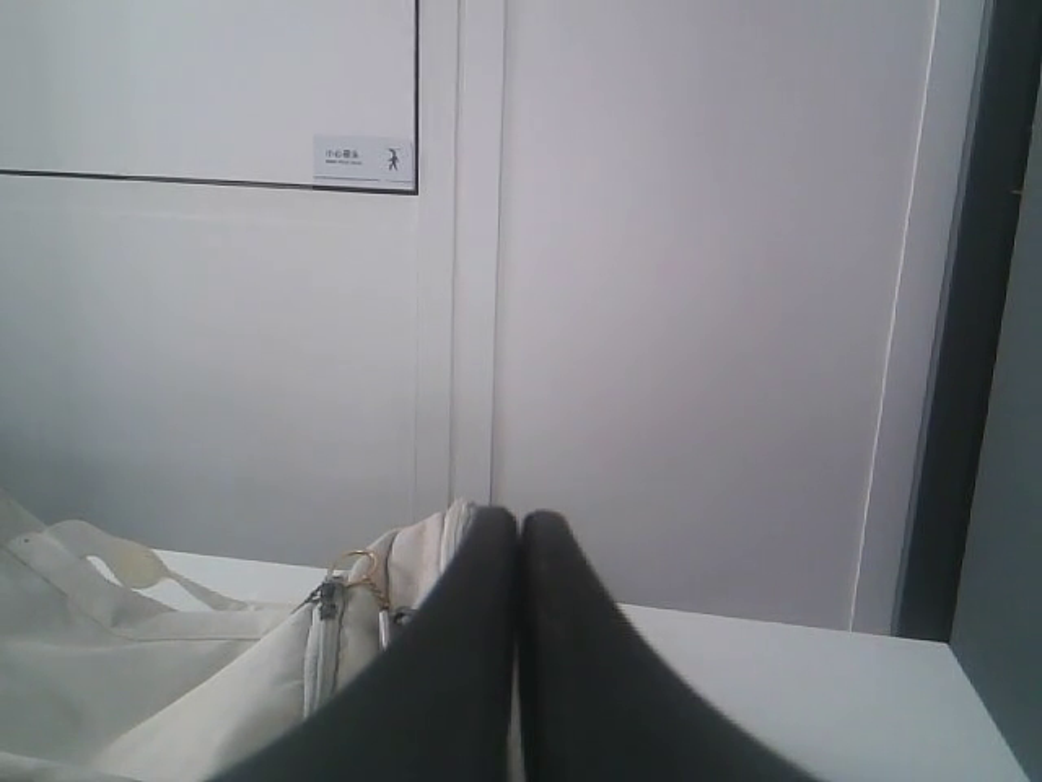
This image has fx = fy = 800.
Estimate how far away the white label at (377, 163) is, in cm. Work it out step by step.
Actual span: about 14.7 cm
Endpoints: (315, 161), (414, 165)
Span in pixels = sqrt((414 - 315)^2 + (165 - 161)^2) = 99 px
Distance = focal length * actual span / span in pixels = 800 * 14.7 / 99 = 118.8 cm
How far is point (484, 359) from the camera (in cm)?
118.9
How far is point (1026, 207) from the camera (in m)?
0.940
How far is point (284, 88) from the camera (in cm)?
114.7
